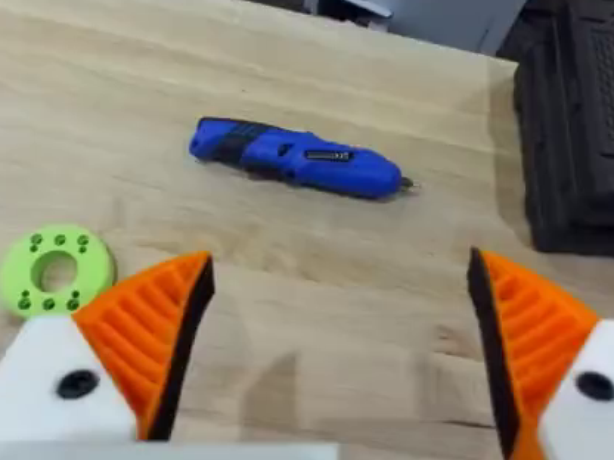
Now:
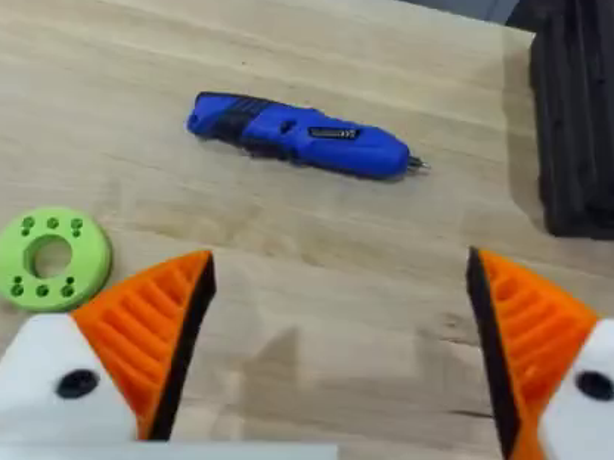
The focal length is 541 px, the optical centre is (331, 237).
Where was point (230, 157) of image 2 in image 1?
[230, 178]
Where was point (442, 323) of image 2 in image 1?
[435, 336]
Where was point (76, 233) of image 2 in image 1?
[81, 249]
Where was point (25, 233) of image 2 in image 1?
[33, 249]
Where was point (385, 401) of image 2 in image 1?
[381, 412]
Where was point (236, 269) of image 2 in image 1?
[237, 284]
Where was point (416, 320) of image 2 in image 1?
[410, 333]
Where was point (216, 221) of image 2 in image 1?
[216, 239]
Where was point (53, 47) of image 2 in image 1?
[63, 76]
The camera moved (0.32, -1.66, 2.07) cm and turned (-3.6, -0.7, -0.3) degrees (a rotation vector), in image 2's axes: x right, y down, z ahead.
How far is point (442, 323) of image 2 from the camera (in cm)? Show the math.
Same point in image 1: (435, 336)
Lens distortion: small
Corrected for the turn = (435, 336) rotated by (3.6, 0.7, 0.3) degrees = (440, 302)
Shift in y = 302 - 323 = -21 px
Pixels from centre = 302 - 237 = 65 px
Depth = (focal length * move down - pixels from centre * move ahead) / shift = (541 * (-1.66) - 65 * 2.07) / (-21) = (-898.06 - 134.55) / (-21) = -1032.61 / (-21) = 49.2 cm
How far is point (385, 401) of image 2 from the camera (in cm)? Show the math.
Same point in image 1: (381, 412)
Lens distortion: small
Corrected for the turn = (381, 412) rotated by (3.6, 0.7, 0.3) degrees = (386, 376)
Shift in y = 376 - 401 = -25 px
Pixels from centre = 376 - 237 = 139 px
Depth = (focal length * move down - pixels from centre * move ahead) / shift = (541 * (-1.66) - 139 * 2.07) / (-25) = (-898.06 - 287.73) / (-25) = -1185.79 / (-25) = 47.4 cm
